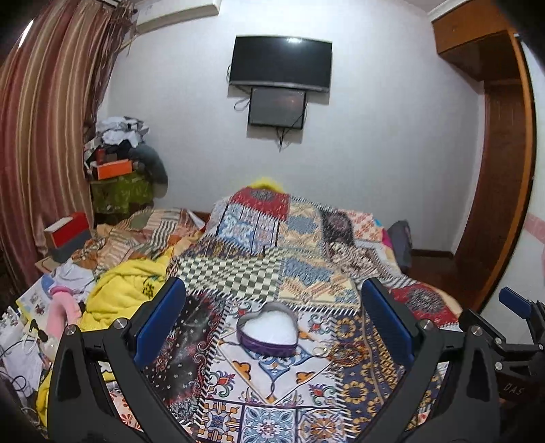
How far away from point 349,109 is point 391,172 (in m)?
0.610

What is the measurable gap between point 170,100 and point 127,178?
725 mm

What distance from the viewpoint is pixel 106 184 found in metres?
1.178

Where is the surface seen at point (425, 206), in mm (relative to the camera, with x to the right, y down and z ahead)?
(1405, -123, 1557)

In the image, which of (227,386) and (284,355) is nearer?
(227,386)

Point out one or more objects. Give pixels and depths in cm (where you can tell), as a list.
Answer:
- patchwork bedspread (238,266): 45.7 cm
- wooden wardrobe (504,170)
- thin ring-like hoop (318,351)
- yellow cloth (126,290): 39.9 cm
- heart-shaped box (267,329): 30.3 cm
- brown beaded bracelet (347,354)

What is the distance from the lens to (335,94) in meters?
1.309

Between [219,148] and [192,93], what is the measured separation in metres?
0.524

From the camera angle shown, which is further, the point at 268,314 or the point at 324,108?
the point at 324,108

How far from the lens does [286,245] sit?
0.728 m

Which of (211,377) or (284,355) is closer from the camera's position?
(211,377)

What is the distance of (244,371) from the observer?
24.0 centimetres

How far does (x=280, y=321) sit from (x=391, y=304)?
0.276 metres

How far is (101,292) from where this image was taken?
0.360m

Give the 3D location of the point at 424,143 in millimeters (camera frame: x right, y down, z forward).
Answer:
(1294, -646, 1355)

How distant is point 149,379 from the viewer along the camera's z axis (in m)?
0.253

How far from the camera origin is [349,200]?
161.1 centimetres

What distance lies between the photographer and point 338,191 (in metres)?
1.589
